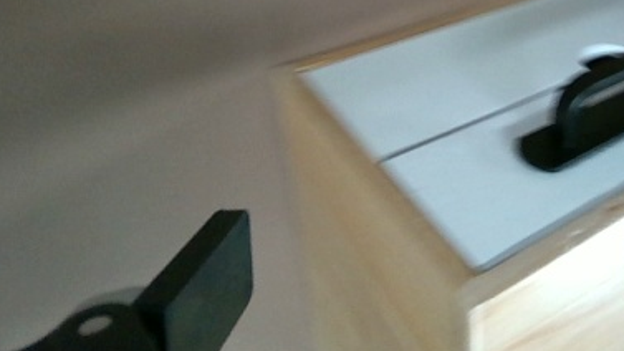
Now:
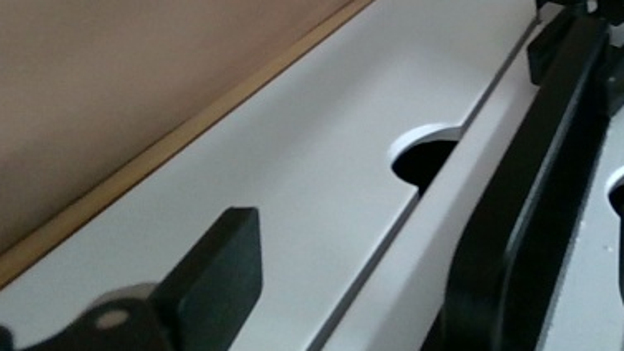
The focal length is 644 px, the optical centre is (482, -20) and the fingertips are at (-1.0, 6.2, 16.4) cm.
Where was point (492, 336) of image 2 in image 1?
[565, 126]
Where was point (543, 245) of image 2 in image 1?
out of view
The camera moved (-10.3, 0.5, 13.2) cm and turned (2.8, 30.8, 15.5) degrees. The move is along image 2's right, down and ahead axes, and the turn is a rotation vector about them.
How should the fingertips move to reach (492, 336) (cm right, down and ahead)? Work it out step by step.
Same point in image 1: (565, 126)
Lens distortion: small
Without the rotation = (565, 126) rotated by (-2.8, -30.8, -15.5) degrees = (252, 190)
Disparity in x = 252 − 492 = -240 px
Pixels from centre = 252 − 482 = -230 px
Depth = (focal length × move right − pixels from centre × move ahead) ÷ disparity = (644 × (-10.3) − (-230) × 13.2) ÷ (-240) = (-6633.2 − (-3036)) ÷ (-240) = -3597.2 ÷ (-240) = 15.0 cm
Right of the camera = (x − centre x) × depth ÷ focal length = (492 − 482) × 15.0 ÷ 644 = 0.2 cm
Down from the camera = (y − centre y) × depth ÷ focal length = (336 − (-20)) × 15.0 ÷ 644 = 8.3 cm
From the fingertips = (right, down, depth) − fingertips = (0.2, 8.3, 15.0) − (-1.0, 6.2, 16.4) = (1.2, 2.1, -1.4) cm
Would the fingertips close on that exact spot? no
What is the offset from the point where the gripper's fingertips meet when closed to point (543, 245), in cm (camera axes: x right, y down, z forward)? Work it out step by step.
Same point in image 1: out of view, so can't triangulate
Depth by eye ≈ 19.5 cm
Right of the camera = (x − centre x) × depth ÷ focal length = (543 − 482) × 19.5 ÷ 644 = 1.8 cm
Down from the camera = (y − centre y) × depth ÷ focal length = (245 − (-20)) × 19.5 ÷ 644 = 8.0 cm
From the fingertips = (right, down, depth) − fingertips = (1.8, 8.0, 19.5) − (-1.0, 6.2, 16.4) = (2.8, 1.8, 3.1) cm
Would the fingertips close on that exact spot? no
